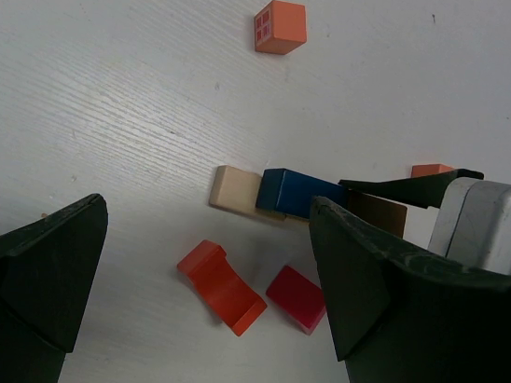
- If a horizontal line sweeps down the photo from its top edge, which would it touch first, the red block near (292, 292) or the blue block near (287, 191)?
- The blue block.
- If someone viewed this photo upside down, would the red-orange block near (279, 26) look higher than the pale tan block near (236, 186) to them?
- No.
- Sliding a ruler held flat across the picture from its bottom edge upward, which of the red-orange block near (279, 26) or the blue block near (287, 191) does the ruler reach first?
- The blue block.
